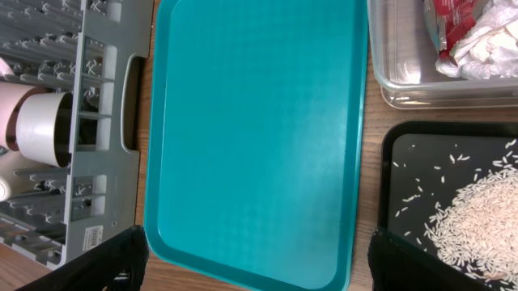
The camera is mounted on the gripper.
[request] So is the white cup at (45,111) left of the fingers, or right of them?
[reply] left
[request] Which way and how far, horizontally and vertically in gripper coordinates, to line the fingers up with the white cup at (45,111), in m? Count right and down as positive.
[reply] (-0.293, 0.037)
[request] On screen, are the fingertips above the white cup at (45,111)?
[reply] no
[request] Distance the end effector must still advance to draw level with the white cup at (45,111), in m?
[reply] 0.271
